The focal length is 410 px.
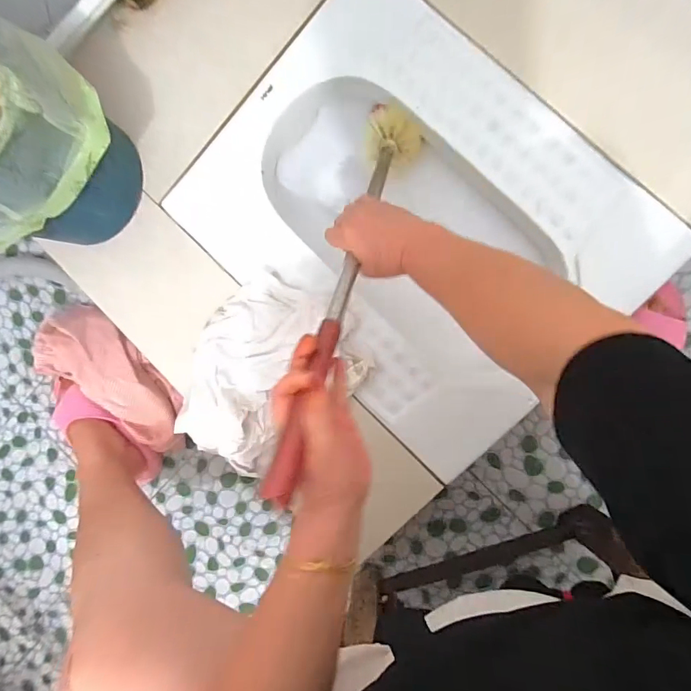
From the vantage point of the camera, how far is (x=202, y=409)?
0.56 metres

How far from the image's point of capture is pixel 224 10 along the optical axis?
0.64 meters

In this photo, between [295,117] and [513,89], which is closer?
[513,89]

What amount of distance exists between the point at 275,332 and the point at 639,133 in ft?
1.71

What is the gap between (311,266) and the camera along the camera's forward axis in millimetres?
584

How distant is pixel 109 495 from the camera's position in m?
0.56

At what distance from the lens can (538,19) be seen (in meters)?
0.53

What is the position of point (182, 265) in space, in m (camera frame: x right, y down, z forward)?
(-0.236, -0.116, 0.593)

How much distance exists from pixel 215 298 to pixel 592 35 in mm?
598

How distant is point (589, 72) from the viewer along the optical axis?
531 millimetres

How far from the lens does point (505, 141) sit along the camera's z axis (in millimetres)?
512

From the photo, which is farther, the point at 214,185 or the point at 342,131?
the point at 342,131

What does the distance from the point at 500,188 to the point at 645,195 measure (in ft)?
0.54

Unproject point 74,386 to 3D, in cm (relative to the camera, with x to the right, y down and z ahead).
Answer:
(-46.0, 7.0, 69.6)

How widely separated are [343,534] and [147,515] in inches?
13.70

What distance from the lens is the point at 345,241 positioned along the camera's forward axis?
439 mm

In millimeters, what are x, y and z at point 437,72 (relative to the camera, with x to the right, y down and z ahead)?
(120, -355, 532)

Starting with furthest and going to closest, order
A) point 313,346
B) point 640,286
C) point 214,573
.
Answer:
point 214,573
point 640,286
point 313,346

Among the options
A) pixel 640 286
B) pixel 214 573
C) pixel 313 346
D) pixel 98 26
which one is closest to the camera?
pixel 313 346

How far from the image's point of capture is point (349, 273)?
43.7 centimetres

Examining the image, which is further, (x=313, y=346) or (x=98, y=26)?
(x=98, y=26)

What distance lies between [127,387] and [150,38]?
539 mm

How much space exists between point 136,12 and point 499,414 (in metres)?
0.77
